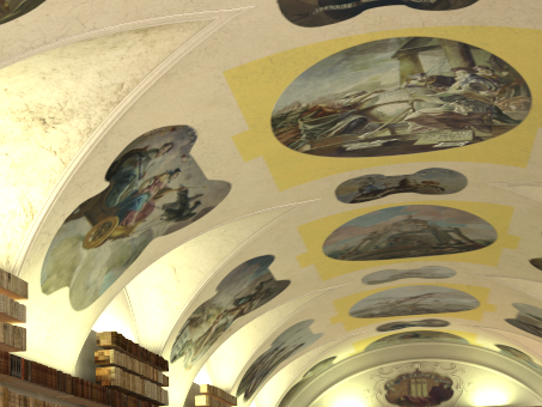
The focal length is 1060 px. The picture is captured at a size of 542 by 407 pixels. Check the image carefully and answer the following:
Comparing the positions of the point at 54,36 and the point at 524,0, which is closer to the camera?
the point at 54,36

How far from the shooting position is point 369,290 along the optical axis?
2859 cm

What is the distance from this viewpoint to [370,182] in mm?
19429

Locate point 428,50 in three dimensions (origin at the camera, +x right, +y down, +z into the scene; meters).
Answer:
(2.05, -1.97, 14.07)

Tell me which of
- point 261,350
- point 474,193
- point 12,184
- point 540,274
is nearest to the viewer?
point 12,184

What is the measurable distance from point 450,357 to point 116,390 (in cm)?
2269

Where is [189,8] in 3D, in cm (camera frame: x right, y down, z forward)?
(-90, -213, 1191)

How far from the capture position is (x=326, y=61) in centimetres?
1413

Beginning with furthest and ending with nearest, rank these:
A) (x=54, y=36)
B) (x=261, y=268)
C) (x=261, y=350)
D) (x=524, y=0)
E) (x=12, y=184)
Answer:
(x=261, y=350) > (x=261, y=268) > (x=12, y=184) > (x=524, y=0) > (x=54, y=36)

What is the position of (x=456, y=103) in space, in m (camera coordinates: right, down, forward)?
(2.72, -1.46, 15.83)

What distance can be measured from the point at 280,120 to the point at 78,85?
3734 mm

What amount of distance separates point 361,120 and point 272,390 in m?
21.5

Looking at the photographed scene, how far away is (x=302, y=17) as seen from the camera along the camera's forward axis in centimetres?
1282

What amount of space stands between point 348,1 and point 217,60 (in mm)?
1795

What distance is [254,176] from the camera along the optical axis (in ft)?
57.5

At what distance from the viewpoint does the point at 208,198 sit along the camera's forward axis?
687 inches

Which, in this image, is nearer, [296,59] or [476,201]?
[296,59]

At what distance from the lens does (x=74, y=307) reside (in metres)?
16.4

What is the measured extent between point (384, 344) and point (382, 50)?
2529 centimetres

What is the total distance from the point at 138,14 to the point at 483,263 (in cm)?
1582

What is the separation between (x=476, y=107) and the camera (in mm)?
15901

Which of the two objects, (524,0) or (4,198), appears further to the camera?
(4,198)

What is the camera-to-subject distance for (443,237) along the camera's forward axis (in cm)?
2359
